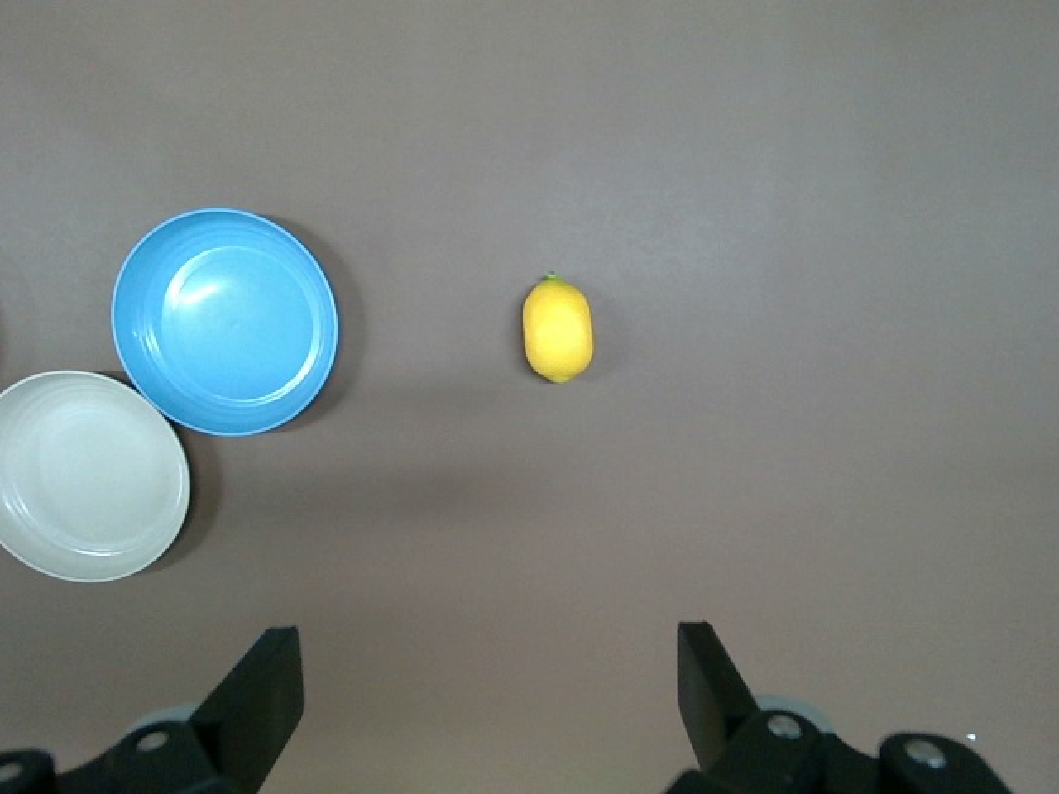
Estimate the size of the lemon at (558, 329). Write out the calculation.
True size ≈ 8.9 cm
Edges: (558, 277), (558, 382)
Size in pixels = 382 - 277 = 105 px
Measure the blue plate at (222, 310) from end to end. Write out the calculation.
True size ≈ 19.6 cm
Edges: (224, 209), (224, 434)
Size in pixels = 434 - 209 = 225 px
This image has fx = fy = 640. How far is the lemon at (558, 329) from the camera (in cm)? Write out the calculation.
Depth = focal length × true size / size in pixels = 640 × 8.9 / 105 = 54.2 cm
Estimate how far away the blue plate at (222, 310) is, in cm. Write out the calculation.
Depth = focal length × true size / size in pixels = 640 × 19.6 / 225 = 55.8 cm
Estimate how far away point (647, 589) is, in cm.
61.3
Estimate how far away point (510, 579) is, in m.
0.61
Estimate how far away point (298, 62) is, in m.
0.55
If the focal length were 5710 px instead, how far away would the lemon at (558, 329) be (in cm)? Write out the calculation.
Depth = focal length × true size / size in pixels = 5710 × 8.9 / 105 = 484.0 cm
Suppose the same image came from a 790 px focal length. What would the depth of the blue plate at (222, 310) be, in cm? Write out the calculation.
Depth = focal length × true size / size in pixels = 790 × 19.6 / 225 = 68.8 cm
